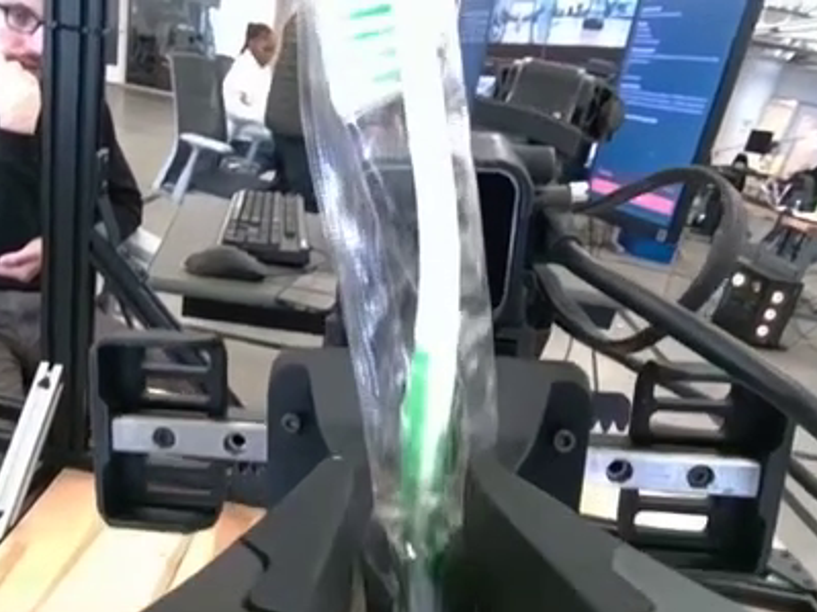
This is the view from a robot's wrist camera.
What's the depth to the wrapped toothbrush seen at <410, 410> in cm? Roughly 9.8 centimetres.
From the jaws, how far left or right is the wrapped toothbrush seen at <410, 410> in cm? Estimate: 0.1 centimetres left.
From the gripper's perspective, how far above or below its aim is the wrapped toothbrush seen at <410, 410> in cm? Moving 1.6 centimetres up aligns it.
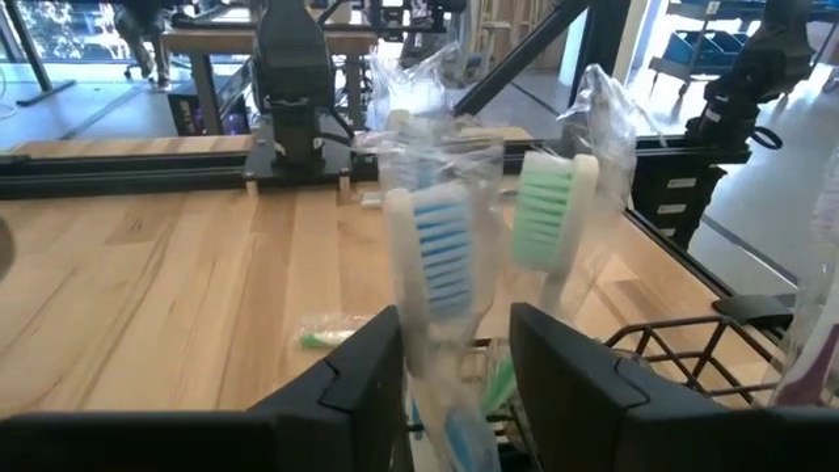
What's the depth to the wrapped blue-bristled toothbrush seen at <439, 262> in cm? Roughly 10.2 centimetres.
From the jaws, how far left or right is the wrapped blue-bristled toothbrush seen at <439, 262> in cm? Estimate: 0.6 centimetres left.
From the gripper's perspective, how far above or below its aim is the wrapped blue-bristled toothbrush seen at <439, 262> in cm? Moving 1.5 centimetres up aligns it.
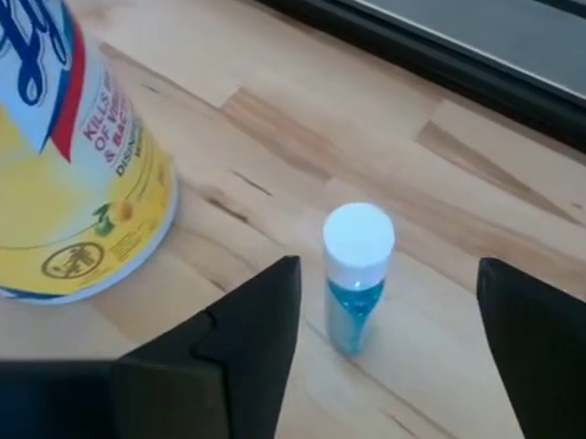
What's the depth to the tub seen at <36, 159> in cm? Roughly 14.7 centimetres.
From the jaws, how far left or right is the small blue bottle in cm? Estimate: 0.8 centimetres left.
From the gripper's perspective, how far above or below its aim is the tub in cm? Moving 1.7 centimetres up aligns it.
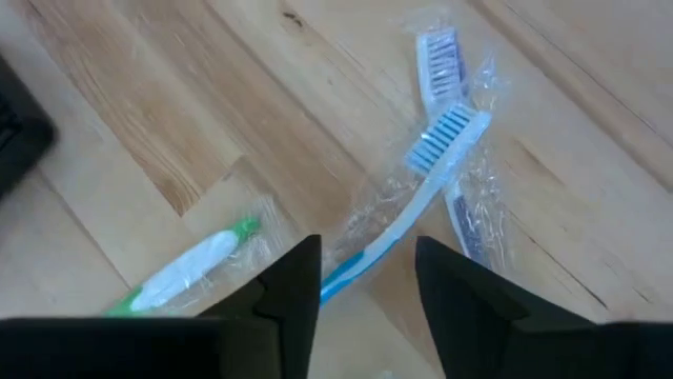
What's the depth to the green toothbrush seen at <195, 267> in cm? Roughly 15.6 centimetres.
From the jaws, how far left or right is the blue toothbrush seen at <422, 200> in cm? Estimate: 2.4 centimetres right.
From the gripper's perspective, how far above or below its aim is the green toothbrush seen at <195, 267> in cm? Moving 3.2 centimetres down aligns it.
